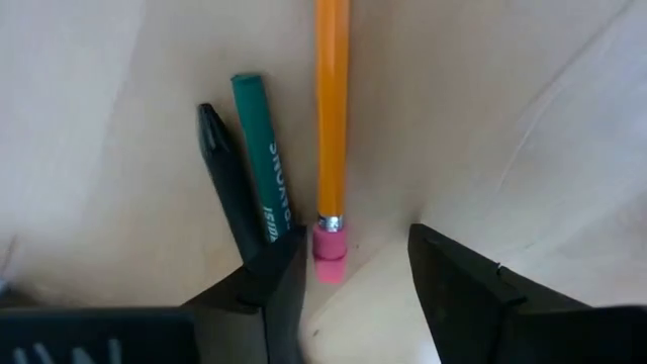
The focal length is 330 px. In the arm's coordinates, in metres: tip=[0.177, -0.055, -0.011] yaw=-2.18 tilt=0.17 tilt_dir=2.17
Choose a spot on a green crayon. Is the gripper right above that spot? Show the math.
Green crayon: at (262, 151)
Where the gripper would land: (356, 237)
Gap right in the image ≈ -0.027 m
Gap up in the image ≈ 0.034 m
Image right, in the arm's axes = (cos(yaw), sin(yaw)) = (cos(-2.18), sin(-2.18)) = (-0.572, -0.820)
Image up, in the arm's axes = (-sin(yaw), cos(yaw)) = (0.820, -0.572)
Move = gap right · image right + gap up · image up = -0.027 · (-0.572, -0.820) + 0.034 · (0.820, -0.572) = (0.043, 0.003) m
Target = tip + move = (0.177, -0.055) + (0.043, 0.003) = (0.220, -0.052) m
Distance to move = √(0.043² + 0.003²) = 0.043 m
Lined up (within 0.02 m)? 0.043 ≥ 0.02, so no
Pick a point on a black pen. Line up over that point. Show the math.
Black pen: at (227, 172)
Where the gripper would land: (356, 237)
Gap right in the image ≈ -0.038 m
Gap up in the image ≈ 0.027 m
Image right, in the arm's axes = (cos(yaw), sin(yaw)) = (cos(-2.18), sin(-2.18)) = (-0.572, -0.820)
Image up, in the arm's axes = (-sin(yaw), cos(yaw)) = (0.820, -0.572)
Move = gap right · image right + gap up · image up = -0.038 · (-0.572, -0.820) + 0.027 · (0.820, -0.572) = (0.044, 0.016) m
Target = tip + move = (0.177, -0.055) + (0.044, 0.016) = (0.221, -0.039) m
Distance to move = √(0.044² + 0.016²) = 0.047 m
Already lined up (within 0.02 m)? 0.047 ≥ 0.02, so no
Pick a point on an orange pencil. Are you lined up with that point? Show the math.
Orange pencil: at (331, 111)
Where the gripper would land: (356, 237)
Gap right in the image ≈ -0.008 m
Gap up in the image ≈ 0.045 m
Image right, in the arm's axes = (cos(yaw), sin(yaw)) = (cos(-2.18), sin(-2.18)) = (-0.572, -0.820)
Image up, in the arm's axes = (-sin(yaw), cos(yaw)) = (0.820, -0.572)
Move = gap right · image right + gap up · image up = -0.008 · (-0.572, -0.820) + 0.045 · (0.820, -0.572) = (0.041, -0.019) m
Target = tip + move = (0.177, -0.055) + (0.041, -0.019) = (0.218, -0.074) m
Distance to move = √(0.041² + (-0.019)²) = 0.045 m
Lined up (within 0.02 m)? 0.045 ≥ 0.02, so no
